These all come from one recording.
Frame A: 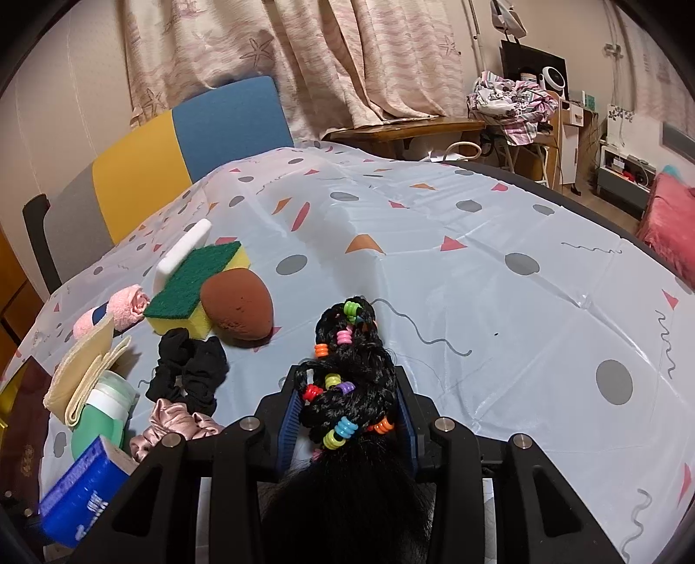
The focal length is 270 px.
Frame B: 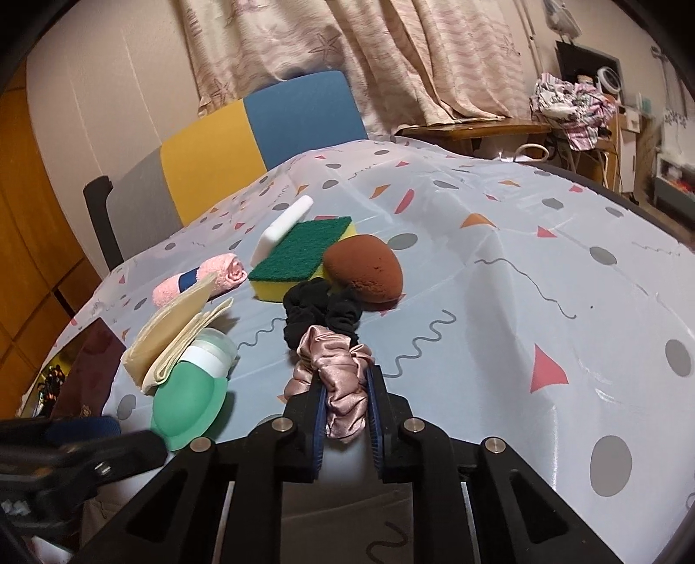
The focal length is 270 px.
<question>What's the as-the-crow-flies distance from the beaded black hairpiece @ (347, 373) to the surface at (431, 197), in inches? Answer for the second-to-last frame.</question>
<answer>Approx. 10.6 inches.</answer>
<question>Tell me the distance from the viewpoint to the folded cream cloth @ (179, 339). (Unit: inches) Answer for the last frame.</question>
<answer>Approx. 6.4 inches.</answer>
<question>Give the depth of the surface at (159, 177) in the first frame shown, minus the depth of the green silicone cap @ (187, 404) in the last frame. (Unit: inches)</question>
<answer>21.3 inches.</answer>
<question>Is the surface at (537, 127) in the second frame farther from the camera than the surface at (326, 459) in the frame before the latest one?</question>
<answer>Yep.</answer>
